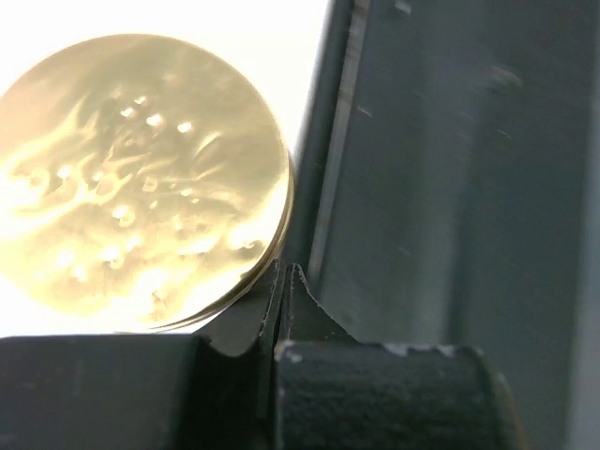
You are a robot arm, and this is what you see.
Depth of the spot at pixel (458, 245) from the viewer? (Unit: centimeters)
Answer:
17.9 centimeters.
Could you estimate how far the spot at pixel (506, 204) is from the camera? (Unit: centimeters)
Answer:
18.4 centimeters.
What's the range from the camera to the spot at pixel (478, 47)? (Unit: centimeters)
Answer:
19.4 centimeters.
If you measured straight from the spot at pixel (185, 230) to the spot at pixel (458, 245) with a ruler, what would you get? (Unit: centimeters)
Answer:
13.7 centimeters.
What's nearer the camera in this picture, the spot at pixel (185, 230) or the spot at pixel (593, 104)?
Answer:
The spot at pixel (185, 230).
Depth of the spot at pixel (597, 334) from the viewer? (Unit: centimeters)
Answer:
18.1 centimeters.
what is distance of the spot at pixel (302, 127) to the camera
(Unit: centimeters)
Answer:
17.7 centimeters.
